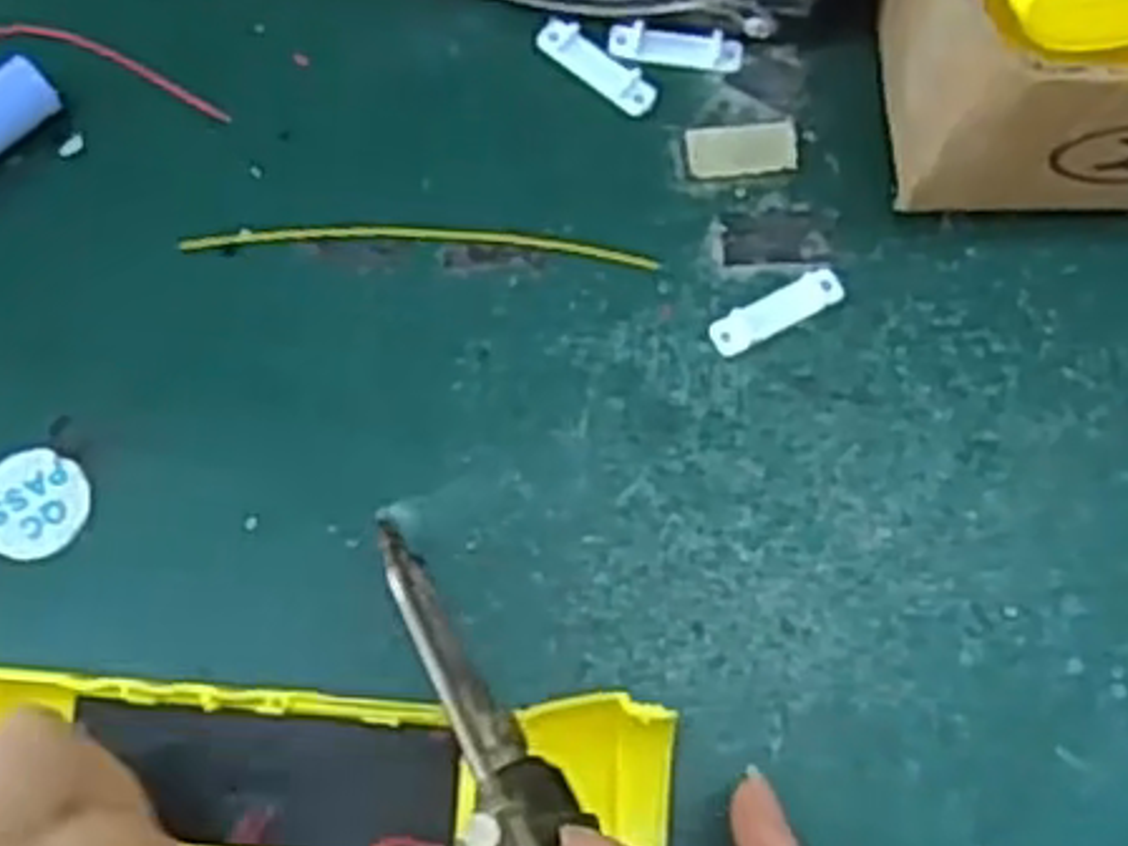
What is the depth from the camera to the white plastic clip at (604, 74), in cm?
42.5
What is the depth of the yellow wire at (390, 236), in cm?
40.6
